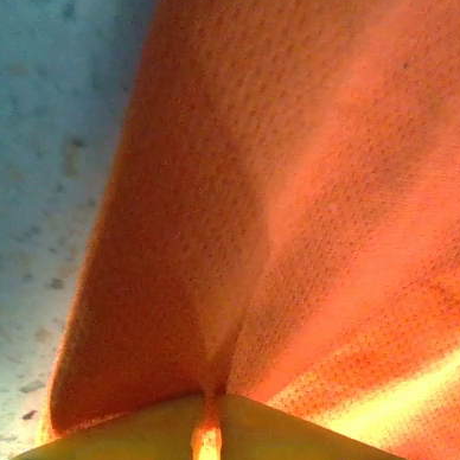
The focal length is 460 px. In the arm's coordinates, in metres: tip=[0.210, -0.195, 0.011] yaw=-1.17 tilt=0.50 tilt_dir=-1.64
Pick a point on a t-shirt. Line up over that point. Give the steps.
T-shirt: at (353, 202)
Spot straight below the gripper: (203, 413)
Offset right in the picture ≈ 0.027 m
Offset up in the picture ≈ 0.044 m
Picture right, in the arm's axes = (cos(yaw), sin(yaw)) = (cos(-1.17), sin(-1.17)) = (0.390, -0.921)
Picture up, in the arm's axes = (-sin(yaw), cos(yaw)) = (0.921, 0.390)
Move = offset right · picture right + offset up · picture up = 0.027 · (0.390, -0.921) + 0.044 · (0.921, 0.390) = (0.051, -0.008) m
Goal = tip + move = (0.210, -0.195) + (0.051, -0.008) = (0.261, -0.203) m
Length of the move = √(0.051² + (-0.008)²) = 0.052 m
Already lined up (within 0.02 m)? 0.052 ≥ 0.02, so no
